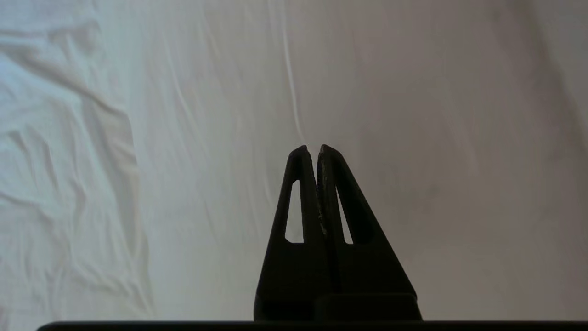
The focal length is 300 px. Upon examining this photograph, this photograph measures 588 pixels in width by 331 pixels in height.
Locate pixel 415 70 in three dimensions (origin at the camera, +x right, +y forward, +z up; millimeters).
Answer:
(133, 325, 106)

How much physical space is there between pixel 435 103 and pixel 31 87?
0.602 m

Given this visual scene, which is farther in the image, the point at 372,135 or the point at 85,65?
the point at 85,65

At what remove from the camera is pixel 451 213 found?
319 mm

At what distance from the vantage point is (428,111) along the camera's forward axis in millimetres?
323

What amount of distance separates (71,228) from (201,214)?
22.3 centimetres

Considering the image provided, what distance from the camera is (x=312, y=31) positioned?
1.168 feet

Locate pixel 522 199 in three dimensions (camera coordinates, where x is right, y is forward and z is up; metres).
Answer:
(0.236, 0.302, -0.035)

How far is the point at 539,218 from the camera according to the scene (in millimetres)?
300

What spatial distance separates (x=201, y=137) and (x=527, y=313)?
1.385ft

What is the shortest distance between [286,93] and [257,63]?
5.5 centimetres

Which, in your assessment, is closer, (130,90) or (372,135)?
(372,135)

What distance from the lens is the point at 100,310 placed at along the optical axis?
42.5 cm

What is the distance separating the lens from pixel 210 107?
385mm

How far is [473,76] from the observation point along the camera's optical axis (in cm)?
30.9

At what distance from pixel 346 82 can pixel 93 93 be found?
0.369 meters

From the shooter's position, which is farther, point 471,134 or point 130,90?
point 130,90

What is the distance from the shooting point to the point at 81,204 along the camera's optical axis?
1.434 feet

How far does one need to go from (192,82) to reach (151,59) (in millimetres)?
74

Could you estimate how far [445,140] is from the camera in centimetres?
32.0

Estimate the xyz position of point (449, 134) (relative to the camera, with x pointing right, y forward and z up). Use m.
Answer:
(0.168, 0.319, 0.034)
